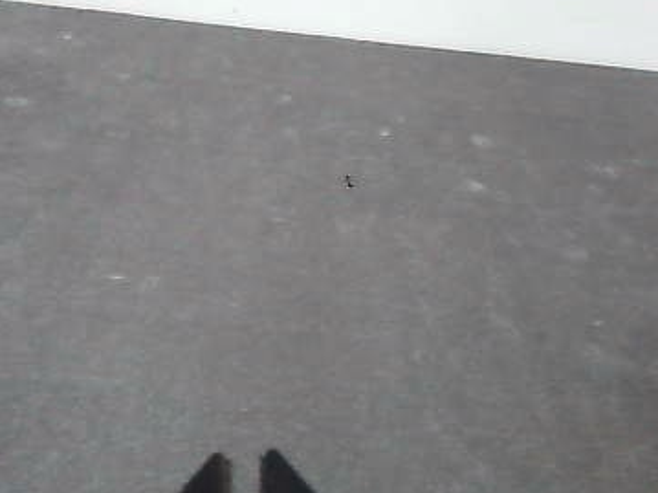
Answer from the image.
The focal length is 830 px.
Q: Pixel x=2, y=182 from pixel x=252, y=336, distance? I need it in centimeters. Format: JSON
A: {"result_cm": 18.0}
Q: Pixel x=87, y=374 from pixel x=325, y=59, distance? I need it in centimeters. Format: JSON
A: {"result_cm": 43.0}
Q: Pixel x=475, y=319 from pixel x=369, y=433, distance? I need it in centimeters. Format: JSON
A: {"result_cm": 10.0}
Q: Is pixel x=2, y=182 less than 20 centimeters away from where the picture was taken? Format: JSON
A: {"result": false}
Q: How far into the scene is pixel x=369, y=433, counting from the camera? I need it in centimeters. Format: JSON
A: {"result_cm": 31.0}
Q: Work out how far pixel x=475, y=319 is from the camera's viewpoint. I need it in centimeters. Format: JSON
A: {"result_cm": 38.7}
Q: Would pixel x=140, y=314 be more than 80 centimeters from the camera in this shot? Format: JSON
A: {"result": false}
